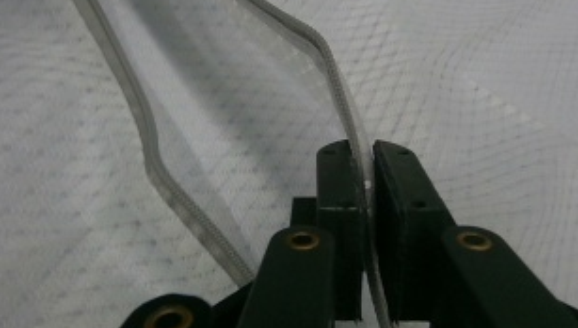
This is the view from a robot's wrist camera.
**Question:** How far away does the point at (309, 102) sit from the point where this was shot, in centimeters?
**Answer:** Somewhere near 14.2 cm.

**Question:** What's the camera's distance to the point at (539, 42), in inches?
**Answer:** Its depth is about 7.6 in.

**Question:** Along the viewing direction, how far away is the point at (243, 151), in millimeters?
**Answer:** Roughly 137 mm from the viewpoint.

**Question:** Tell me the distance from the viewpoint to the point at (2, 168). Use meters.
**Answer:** Around 0.120 m.

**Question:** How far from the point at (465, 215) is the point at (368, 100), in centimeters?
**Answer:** roughly 5.5 cm

